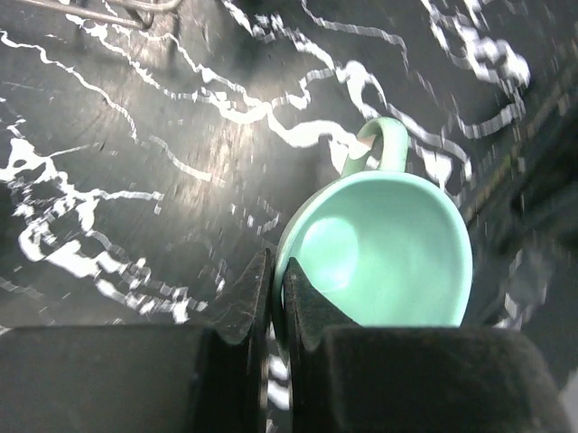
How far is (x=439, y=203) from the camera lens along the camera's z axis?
137 mm

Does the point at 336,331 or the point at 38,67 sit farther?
the point at 38,67

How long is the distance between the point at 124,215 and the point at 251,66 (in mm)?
120

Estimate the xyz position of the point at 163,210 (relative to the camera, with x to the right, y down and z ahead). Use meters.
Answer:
(-0.073, -0.005, 0.218)

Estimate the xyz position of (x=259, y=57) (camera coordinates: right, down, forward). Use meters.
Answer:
(-0.014, -0.099, 0.216)

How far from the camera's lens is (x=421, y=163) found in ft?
0.737

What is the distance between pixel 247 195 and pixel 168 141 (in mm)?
58

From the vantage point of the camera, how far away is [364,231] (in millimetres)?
175

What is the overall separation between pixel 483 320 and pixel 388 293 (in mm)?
106

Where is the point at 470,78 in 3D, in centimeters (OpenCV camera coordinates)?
(12.0, -9.0, 22.3)

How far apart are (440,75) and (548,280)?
0.153 metres

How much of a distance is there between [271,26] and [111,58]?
0.099 metres

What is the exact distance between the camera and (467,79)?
223mm

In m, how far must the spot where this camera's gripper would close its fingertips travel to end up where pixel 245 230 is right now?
0.076

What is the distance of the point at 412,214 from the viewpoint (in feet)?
0.500

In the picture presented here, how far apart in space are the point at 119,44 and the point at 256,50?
83mm

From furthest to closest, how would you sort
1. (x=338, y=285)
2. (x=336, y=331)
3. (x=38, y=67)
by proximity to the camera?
(x=38, y=67), (x=338, y=285), (x=336, y=331)

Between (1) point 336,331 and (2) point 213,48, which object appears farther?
(2) point 213,48

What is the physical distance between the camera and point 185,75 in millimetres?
215

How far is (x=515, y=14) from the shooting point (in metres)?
0.223

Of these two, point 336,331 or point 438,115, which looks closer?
point 336,331

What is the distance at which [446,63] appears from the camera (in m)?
0.222

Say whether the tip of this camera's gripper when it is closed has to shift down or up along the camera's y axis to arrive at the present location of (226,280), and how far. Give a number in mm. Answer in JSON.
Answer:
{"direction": "down", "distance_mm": 20}

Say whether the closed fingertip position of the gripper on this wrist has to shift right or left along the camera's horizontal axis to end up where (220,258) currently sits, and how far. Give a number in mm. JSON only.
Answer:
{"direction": "left", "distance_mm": 37}

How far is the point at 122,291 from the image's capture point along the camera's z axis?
0.220 meters

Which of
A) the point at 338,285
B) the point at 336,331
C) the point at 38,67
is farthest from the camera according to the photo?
the point at 38,67

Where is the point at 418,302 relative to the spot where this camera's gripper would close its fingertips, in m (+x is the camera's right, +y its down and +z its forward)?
(0.064, 0.020, 0.013)
